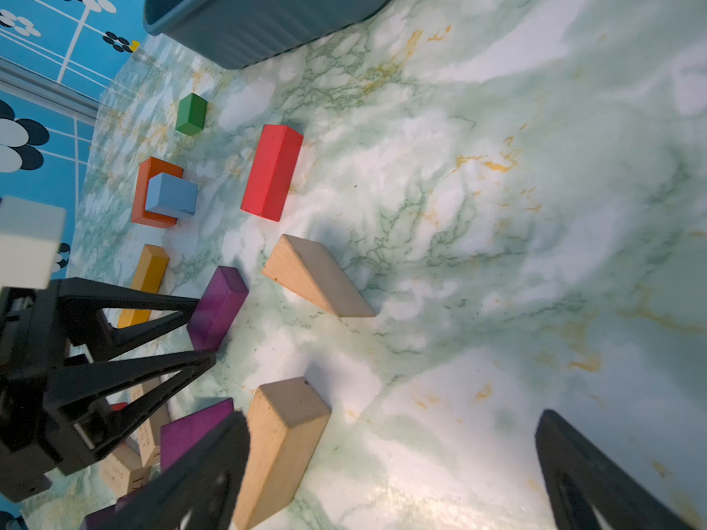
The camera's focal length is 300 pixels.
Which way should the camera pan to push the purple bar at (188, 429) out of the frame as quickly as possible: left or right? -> right
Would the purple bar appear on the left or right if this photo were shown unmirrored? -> left
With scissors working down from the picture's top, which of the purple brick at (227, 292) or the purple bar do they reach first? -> the purple brick
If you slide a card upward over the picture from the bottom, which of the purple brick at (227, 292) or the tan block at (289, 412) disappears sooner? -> the tan block
